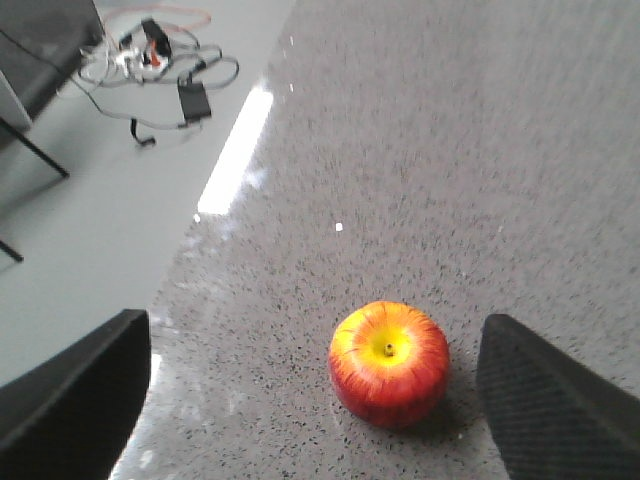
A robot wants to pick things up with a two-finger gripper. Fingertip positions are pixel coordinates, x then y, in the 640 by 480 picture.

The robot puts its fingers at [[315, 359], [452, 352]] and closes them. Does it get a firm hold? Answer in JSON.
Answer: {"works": true}

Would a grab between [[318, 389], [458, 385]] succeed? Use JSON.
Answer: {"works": true}

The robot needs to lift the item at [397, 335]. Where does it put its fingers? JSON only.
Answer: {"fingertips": [[317, 351], [460, 388]]}

